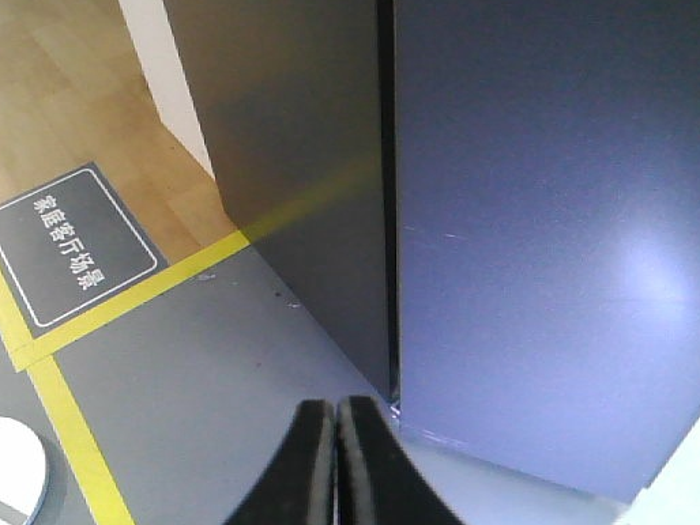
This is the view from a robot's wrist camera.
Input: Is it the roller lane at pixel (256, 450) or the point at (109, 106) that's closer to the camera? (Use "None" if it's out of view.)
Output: None
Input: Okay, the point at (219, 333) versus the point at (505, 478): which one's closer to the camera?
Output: The point at (505, 478).
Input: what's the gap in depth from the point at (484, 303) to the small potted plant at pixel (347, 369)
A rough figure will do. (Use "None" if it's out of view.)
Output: None
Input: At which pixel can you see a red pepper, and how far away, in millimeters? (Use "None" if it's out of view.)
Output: None
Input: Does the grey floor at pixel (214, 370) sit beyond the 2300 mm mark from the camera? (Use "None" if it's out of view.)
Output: No.
